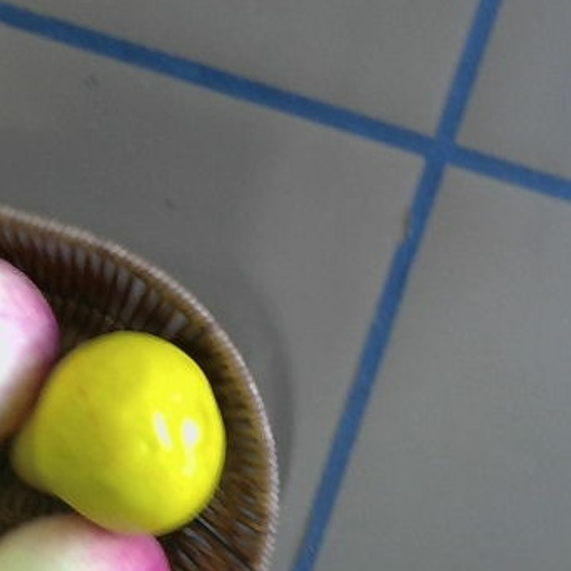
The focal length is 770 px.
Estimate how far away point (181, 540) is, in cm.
34.7
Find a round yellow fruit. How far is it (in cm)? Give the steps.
Pixel: (121, 438)
Opposite edges: (45, 382), (218, 481)
Size in the image = sqrt((218 - 45)^2 + (481 - 382)^2) = 199 px
Physical size ≈ 7.5 cm
Depth = focal length * physical size / size in the image = 770 * 7.5 / 199 = 29.0 cm
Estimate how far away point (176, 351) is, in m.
0.300
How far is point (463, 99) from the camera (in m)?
0.355
